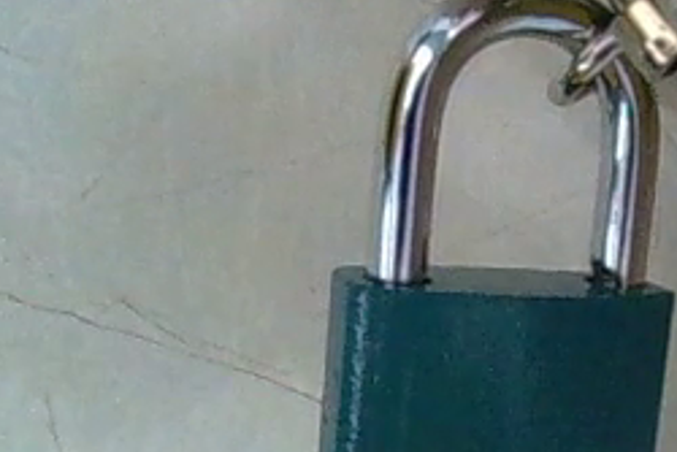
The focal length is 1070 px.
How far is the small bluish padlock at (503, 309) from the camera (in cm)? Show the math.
Real size ≈ 2.4 cm
Opposite edges: (334, 296), (669, 322)
Size in pixels = √((669 − 334)² + (322 − 296)²) = 336 px
Distance = focal length × real size ÷ size in pixels = 1070 × 2.4 ÷ 336 = 7.6 cm
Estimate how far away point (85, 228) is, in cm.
14.6
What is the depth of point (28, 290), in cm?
14.7
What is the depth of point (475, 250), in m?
0.13
